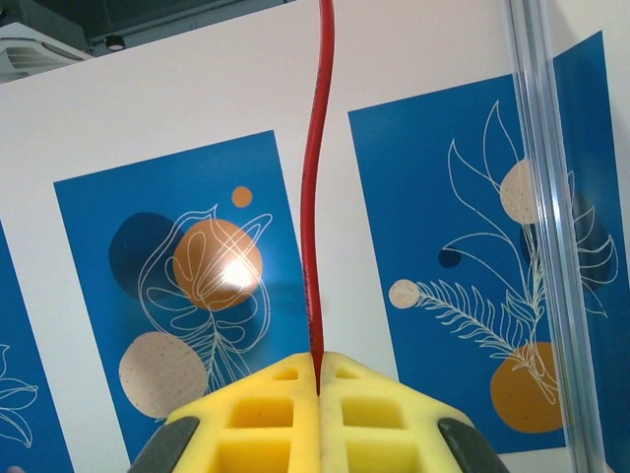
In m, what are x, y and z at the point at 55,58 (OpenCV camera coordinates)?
(-1.970, -1.361, 2.931)

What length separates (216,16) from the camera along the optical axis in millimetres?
3158

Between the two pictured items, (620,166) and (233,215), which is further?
(233,215)

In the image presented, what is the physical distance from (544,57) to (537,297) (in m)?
0.359

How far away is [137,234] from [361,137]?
42.4 centimetres

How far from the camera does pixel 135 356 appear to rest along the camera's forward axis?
0.716 metres

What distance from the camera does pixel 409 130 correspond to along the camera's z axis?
607mm

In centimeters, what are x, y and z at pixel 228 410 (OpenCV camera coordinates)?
(-1.5, 3.1, 6.8)

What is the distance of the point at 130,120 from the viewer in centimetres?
65.9

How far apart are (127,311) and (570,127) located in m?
0.772

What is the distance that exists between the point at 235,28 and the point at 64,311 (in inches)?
23.49

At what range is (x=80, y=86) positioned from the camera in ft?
2.171

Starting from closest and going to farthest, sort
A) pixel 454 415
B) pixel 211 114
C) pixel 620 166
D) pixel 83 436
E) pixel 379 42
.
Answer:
pixel 454 415
pixel 620 166
pixel 379 42
pixel 211 114
pixel 83 436

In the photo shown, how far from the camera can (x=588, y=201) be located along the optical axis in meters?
0.516

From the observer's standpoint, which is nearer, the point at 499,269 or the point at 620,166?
the point at 620,166

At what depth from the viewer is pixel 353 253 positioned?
0.643 m

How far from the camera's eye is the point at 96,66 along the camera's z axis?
654 mm

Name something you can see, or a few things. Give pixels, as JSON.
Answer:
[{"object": "glossy red cable", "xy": [309, 197]}]
